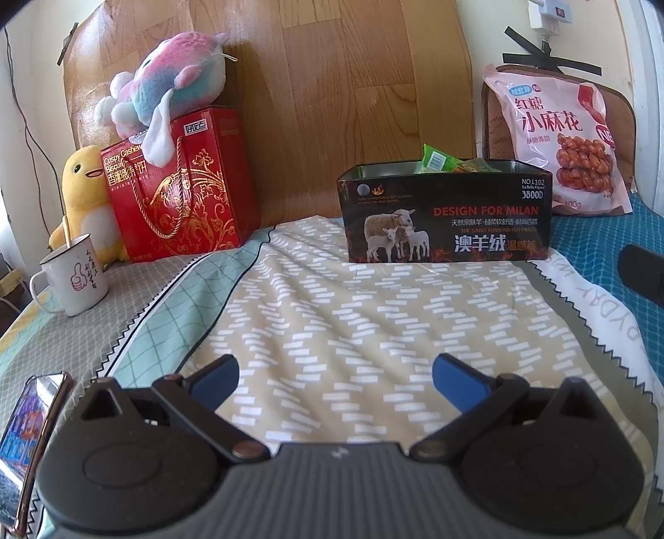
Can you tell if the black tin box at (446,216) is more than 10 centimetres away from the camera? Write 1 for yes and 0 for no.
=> 1
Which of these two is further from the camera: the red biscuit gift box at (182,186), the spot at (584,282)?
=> The red biscuit gift box at (182,186)
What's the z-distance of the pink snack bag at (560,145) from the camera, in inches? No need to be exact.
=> 12 inches
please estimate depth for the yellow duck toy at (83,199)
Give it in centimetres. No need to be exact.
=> 33 centimetres
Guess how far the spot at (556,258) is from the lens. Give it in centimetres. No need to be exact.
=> 24 centimetres
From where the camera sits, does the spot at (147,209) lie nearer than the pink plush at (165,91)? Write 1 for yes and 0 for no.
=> 0
